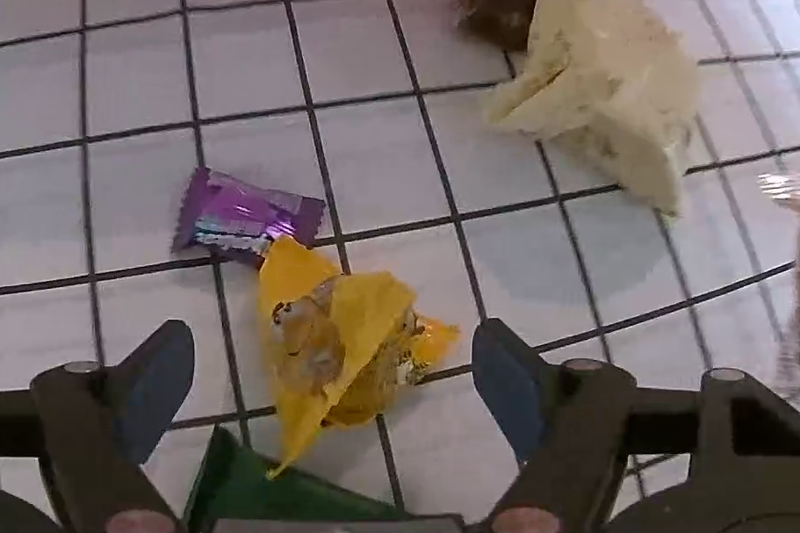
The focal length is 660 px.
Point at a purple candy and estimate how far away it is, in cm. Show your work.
Position in the image: (245, 215)
Edge pixels: (180, 207), (313, 245)
Size in the image = √((313 − 180)² + (245 − 207)²) = 138 px
Real size ≈ 4.1 cm
Distance from the camera = focal length × real size ÷ size in the image = 660 × 4.1 ÷ 138 = 19.6 cm
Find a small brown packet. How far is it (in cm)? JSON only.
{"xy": [495, 0], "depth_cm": 22.0}
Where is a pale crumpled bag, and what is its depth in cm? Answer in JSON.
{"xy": [605, 75], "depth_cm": 18.7}
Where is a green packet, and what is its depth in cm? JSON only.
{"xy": [271, 492], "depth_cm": 16.1}
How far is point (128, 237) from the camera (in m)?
0.19
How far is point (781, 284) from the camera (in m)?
0.21
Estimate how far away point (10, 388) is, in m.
0.17
